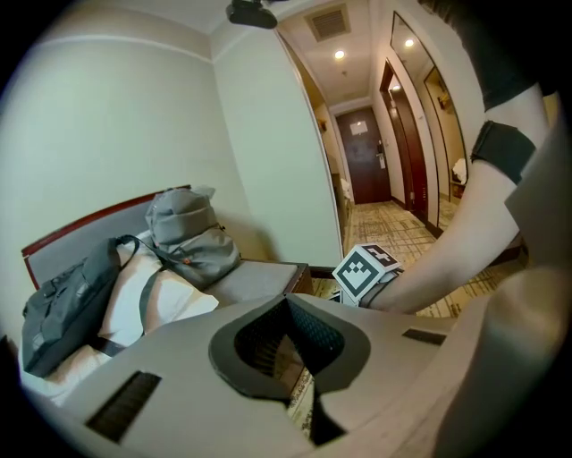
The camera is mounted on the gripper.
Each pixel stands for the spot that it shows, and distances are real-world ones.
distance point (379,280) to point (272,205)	903 mm.
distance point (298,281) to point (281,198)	664 mm.
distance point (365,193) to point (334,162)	1977 mm.
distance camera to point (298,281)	398 mm.
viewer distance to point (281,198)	945 mm.
